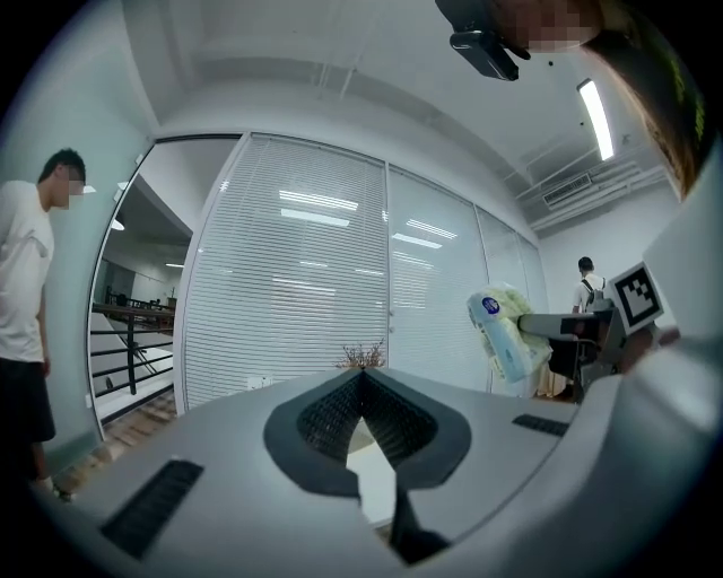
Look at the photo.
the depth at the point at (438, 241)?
1262mm

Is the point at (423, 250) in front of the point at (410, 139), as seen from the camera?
yes

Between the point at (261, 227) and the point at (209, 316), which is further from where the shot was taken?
the point at (261, 227)

